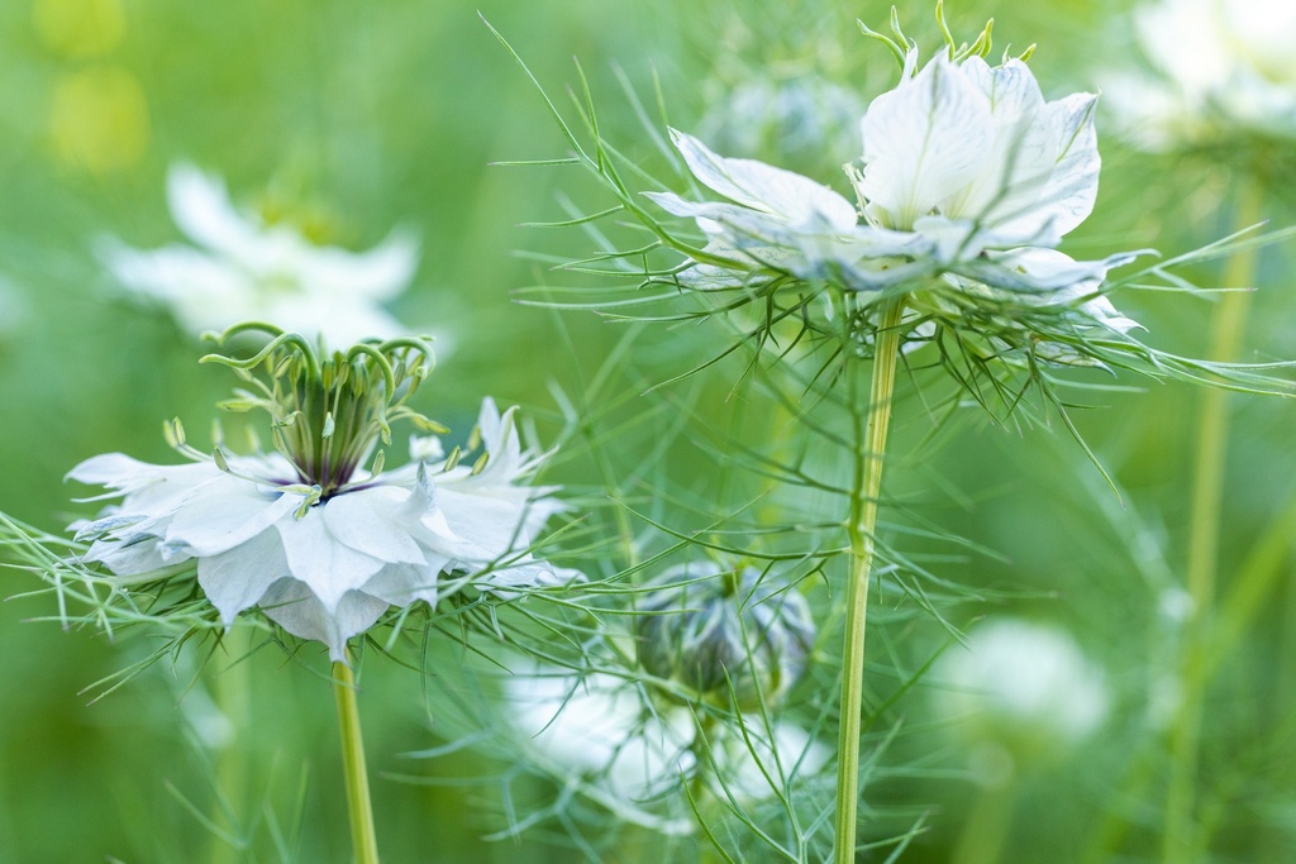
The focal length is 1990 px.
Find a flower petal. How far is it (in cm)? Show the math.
Location: (766, 186)
Opposite edges: (671, 141), (856, 222)
Size in pixels = sqrt((856 - 671)**2 + (222 - 141)**2) = 202 px
Actual size ~ 1.6 cm
Depth = focal length * actual size / size in pixels = 1990 * 1.6 / 202 = 15.8 cm
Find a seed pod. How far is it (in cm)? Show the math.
Location: (725, 634)
Opposite edges: (639, 614), (809, 650)
Size in pixels = sqrt((809 - 639)**2 + (650 - 614)**2) = 174 px
Actual size ~ 1.8 cm
Depth = focal length * actual size / size in pixels = 1990 * 1.8 / 174 = 20.6 cm
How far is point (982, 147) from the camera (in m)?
0.16
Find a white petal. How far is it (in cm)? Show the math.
Location: (924, 143)
Opposite edges: (884, 225), (963, 75)
Size in pixels = sqrt((963 - 884)**2 + (225 - 75)**2) = 170 px
Actual size ~ 1.3 cm
Depth = focal length * actual size / size in pixels = 1990 * 1.3 / 170 = 15.2 cm
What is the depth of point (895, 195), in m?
0.16
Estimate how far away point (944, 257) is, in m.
0.15
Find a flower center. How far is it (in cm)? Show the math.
Location: (329, 401)
Opposite edges: (203, 361), (443, 428)
Size in pixels = sqrt((443 - 203)**2 + (428 - 361)**2) = 249 px
Actual size ~ 2.3 cm
Depth = focal length * actual size / size in pixels = 1990 * 2.3 / 249 = 18.4 cm
